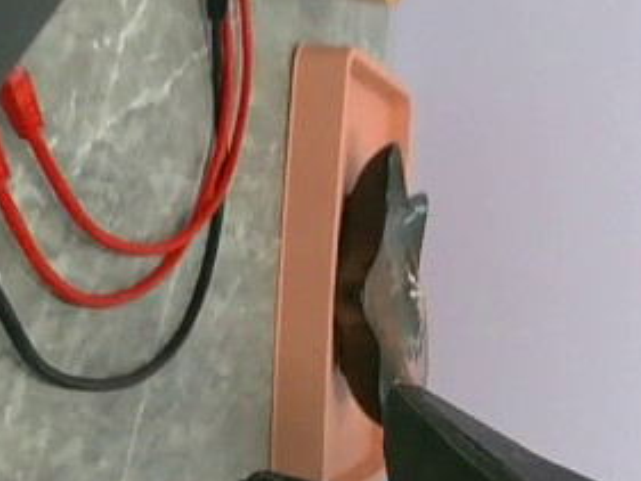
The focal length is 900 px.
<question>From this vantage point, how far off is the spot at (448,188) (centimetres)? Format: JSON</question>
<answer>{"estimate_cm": 92.4}</answer>
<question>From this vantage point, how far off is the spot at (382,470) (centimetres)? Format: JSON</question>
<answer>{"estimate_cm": 79.4}</answer>
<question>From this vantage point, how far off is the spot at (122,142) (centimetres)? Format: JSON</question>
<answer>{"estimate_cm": 41.8}</answer>
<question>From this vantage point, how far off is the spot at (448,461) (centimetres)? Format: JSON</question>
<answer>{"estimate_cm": 11.7}</answer>
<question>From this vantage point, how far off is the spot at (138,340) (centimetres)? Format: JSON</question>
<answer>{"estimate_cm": 43.9}</answer>
